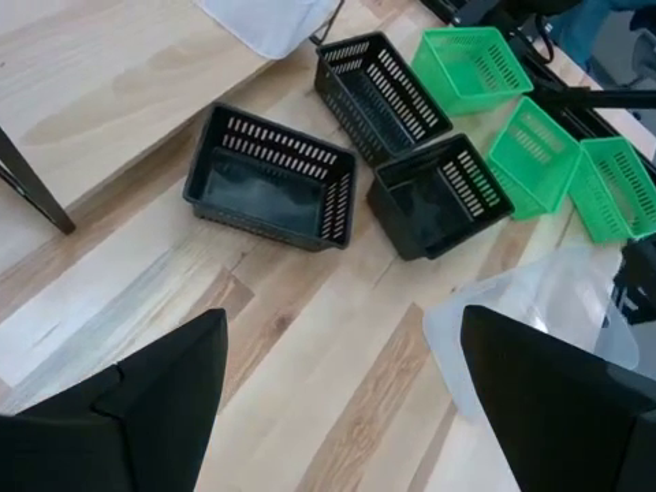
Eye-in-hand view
**Question:** Order the surface at (521,200) and the surface at (190,462) by distance to the camera: which is closest?
**Answer:** The surface at (190,462).

**Question:** Which is at less depth: the surface at (189,261) or the surface at (483,377)?
**Answer:** The surface at (483,377).

**Question:** Okay, the surface at (70,99) versus the surface at (483,265): which one's closer to the camera?
**Answer:** The surface at (70,99).

